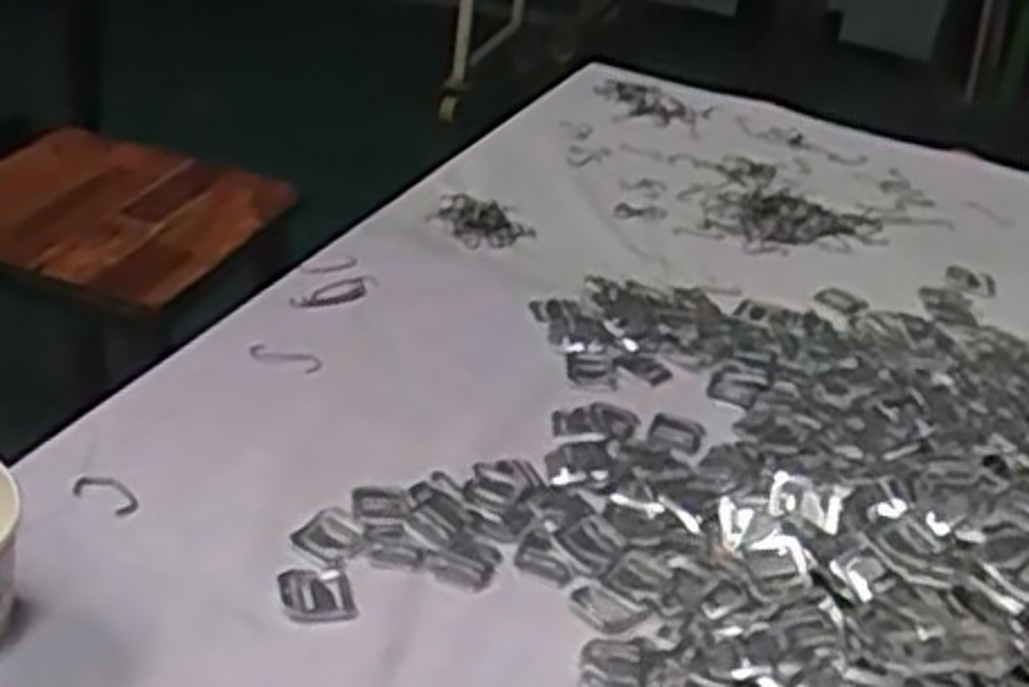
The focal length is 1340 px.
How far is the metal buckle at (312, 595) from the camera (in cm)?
63.7
